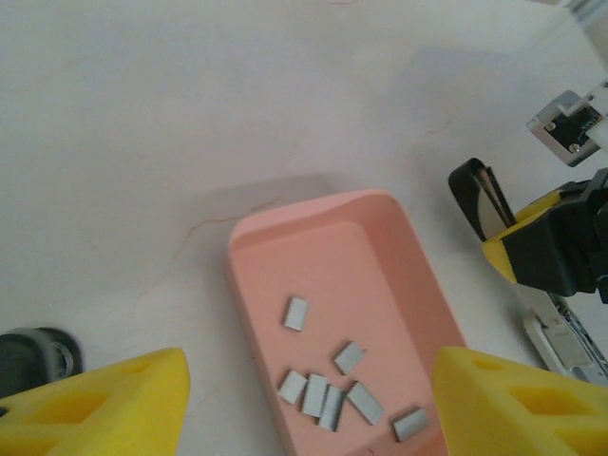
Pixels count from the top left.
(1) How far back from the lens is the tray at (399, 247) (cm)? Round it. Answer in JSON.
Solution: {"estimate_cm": 27}
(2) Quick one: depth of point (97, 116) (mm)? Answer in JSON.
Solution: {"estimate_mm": 247}
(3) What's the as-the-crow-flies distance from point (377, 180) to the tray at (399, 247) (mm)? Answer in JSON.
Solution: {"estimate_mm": 78}
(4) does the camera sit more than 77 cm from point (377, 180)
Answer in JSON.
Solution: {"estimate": false}
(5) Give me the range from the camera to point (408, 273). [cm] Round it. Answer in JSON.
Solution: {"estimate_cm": 27}
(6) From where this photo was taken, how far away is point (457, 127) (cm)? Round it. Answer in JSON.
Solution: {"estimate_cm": 40}
